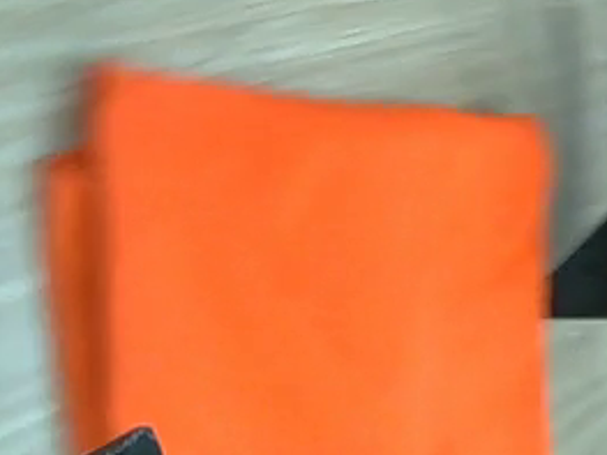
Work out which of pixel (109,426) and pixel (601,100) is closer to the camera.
pixel (109,426)
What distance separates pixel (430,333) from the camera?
38 cm
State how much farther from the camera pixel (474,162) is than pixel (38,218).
8 cm
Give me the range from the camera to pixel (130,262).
31 cm
